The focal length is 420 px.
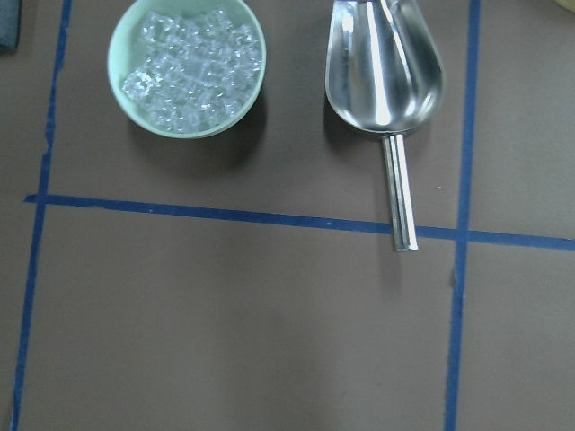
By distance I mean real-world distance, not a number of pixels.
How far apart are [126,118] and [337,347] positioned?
0.298 meters

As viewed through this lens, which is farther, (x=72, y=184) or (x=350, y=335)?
(x=72, y=184)

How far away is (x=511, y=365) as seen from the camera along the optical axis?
0.360m

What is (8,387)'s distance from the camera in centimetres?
40.1

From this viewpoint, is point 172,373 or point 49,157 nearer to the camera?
point 172,373

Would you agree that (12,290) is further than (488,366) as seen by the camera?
Yes

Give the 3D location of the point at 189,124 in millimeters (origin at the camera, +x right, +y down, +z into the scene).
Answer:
(-87, -78, 363)

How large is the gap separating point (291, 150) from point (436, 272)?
0.564 feet

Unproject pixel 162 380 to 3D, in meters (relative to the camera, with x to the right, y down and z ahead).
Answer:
(-0.118, 0.155, 0.387)

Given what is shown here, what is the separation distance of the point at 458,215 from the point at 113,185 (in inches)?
12.82

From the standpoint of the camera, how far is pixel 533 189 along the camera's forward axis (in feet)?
1.208

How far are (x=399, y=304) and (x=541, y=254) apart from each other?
0.430ft

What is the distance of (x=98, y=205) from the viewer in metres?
0.405

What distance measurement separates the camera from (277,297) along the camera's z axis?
383 mm

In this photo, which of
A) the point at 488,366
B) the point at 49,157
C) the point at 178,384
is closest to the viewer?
the point at 488,366

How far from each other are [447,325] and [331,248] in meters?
0.123

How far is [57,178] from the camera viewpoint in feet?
1.347

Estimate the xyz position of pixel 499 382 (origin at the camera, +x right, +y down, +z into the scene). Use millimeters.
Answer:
(183, 146, 360)

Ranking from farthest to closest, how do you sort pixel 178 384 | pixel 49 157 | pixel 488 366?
pixel 49 157 → pixel 178 384 → pixel 488 366

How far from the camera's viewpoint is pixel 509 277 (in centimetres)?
36.5

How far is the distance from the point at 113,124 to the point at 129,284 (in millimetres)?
157

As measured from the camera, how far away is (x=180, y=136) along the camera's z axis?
341 millimetres

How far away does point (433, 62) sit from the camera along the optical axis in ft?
1.142
